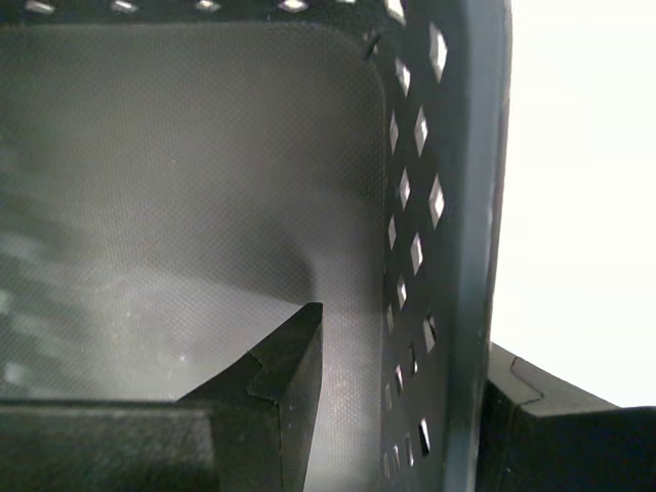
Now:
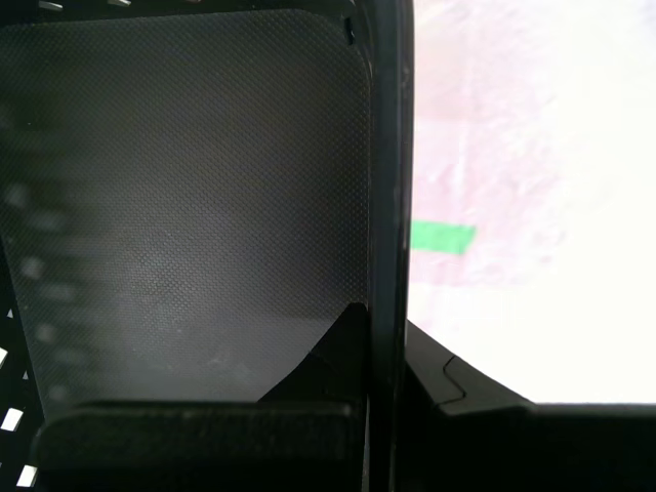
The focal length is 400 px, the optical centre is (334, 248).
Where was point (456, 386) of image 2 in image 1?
on the gripper
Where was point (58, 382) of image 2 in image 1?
out of view
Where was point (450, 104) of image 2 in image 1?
out of view
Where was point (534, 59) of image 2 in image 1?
out of view
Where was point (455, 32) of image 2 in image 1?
out of view
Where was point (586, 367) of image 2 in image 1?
out of view
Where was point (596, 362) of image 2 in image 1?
out of view
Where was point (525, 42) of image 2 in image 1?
out of view
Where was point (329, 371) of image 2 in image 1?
on the gripper
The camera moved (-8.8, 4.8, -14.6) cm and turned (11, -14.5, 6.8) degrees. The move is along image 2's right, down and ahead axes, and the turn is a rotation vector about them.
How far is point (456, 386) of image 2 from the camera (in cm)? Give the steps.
Match in image 1: it moves with the camera, so can't triangulate
Depth by eye: about 6.2 cm
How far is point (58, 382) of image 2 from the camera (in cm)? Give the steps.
Match in image 1: out of view, so can't triangulate
Depth by eye: about 18.2 cm
